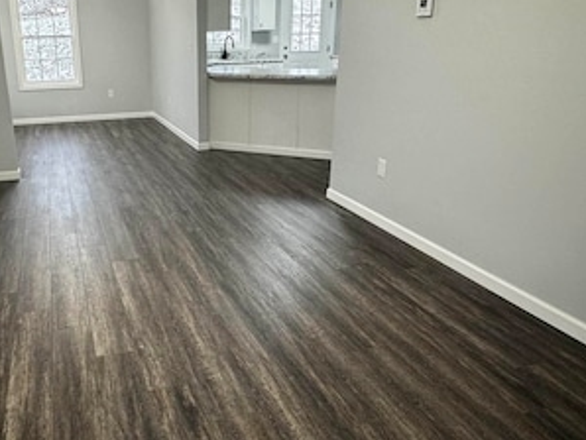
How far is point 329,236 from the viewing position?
351 cm

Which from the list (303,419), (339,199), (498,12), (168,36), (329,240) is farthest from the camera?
(168,36)

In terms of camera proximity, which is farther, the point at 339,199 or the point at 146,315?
the point at 339,199

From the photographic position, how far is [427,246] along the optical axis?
331cm

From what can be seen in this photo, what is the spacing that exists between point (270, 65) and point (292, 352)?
590cm

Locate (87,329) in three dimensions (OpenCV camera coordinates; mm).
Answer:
(-1012, 532, 2212)

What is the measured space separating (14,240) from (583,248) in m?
3.25

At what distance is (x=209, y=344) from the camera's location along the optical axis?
2.21 meters

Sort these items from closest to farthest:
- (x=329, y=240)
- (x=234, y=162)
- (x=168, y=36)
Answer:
(x=329, y=240), (x=234, y=162), (x=168, y=36)

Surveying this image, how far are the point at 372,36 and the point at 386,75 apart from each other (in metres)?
0.31

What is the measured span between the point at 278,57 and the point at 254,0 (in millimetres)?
1100

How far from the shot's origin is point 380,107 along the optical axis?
3.51 m

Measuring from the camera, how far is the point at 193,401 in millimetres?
1868

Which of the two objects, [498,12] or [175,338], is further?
[498,12]

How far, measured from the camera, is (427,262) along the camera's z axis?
3239 mm

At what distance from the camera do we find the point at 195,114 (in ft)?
18.2

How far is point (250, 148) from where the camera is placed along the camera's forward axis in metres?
5.63

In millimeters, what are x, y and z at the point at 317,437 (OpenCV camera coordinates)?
(57, 755, 1799)

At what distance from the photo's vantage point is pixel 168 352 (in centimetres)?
212

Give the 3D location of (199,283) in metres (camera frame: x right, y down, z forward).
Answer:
(-0.56, 0.36, 2.73)

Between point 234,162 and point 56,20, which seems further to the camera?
point 56,20

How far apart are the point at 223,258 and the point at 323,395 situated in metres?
1.27

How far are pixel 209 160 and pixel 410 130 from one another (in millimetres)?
2588
